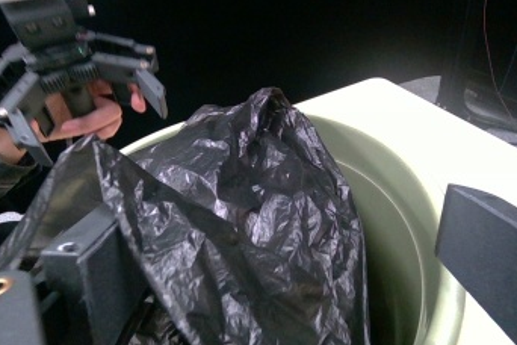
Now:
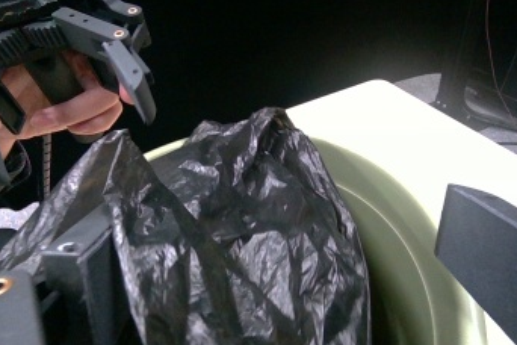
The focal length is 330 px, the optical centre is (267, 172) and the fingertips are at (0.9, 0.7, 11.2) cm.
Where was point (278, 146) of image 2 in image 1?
[276, 124]
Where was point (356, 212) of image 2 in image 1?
[354, 183]
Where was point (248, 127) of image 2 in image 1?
[248, 106]
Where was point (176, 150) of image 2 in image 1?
[181, 132]
